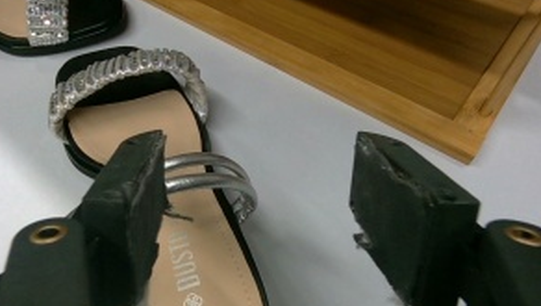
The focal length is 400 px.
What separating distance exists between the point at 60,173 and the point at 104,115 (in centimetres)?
4.6

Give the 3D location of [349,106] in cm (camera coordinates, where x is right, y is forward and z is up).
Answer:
(5.4, 28.7, 3.3)

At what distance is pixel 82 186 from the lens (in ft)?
0.77

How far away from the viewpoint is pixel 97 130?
0.792 feet

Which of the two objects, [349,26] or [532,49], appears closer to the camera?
[532,49]

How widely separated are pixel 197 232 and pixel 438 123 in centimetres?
17.6

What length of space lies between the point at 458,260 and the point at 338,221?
0.516ft

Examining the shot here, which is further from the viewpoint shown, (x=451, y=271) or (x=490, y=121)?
(x=490, y=121)

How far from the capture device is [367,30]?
13.15 inches

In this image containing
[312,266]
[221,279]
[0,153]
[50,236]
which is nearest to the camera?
[50,236]

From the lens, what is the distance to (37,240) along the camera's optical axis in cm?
6.4

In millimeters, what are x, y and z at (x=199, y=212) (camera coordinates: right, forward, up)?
(-32, 181, -27)

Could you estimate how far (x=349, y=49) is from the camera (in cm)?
31.8

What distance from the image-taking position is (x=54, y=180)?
0.777ft

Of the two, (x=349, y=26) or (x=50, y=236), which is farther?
(x=349, y=26)

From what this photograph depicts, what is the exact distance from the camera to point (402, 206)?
3.22 inches

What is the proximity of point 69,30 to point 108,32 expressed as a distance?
0.101 feet

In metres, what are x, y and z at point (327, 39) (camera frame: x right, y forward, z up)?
(0.044, 0.324, 0.090)

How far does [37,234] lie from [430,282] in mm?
70

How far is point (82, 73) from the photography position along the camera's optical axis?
23.4 cm

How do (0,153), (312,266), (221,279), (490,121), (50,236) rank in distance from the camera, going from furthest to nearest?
1. (490,121)
2. (0,153)
3. (312,266)
4. (221,279)
5. (50,236)

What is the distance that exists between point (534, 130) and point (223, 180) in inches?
9.19

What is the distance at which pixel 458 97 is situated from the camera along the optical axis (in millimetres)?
290
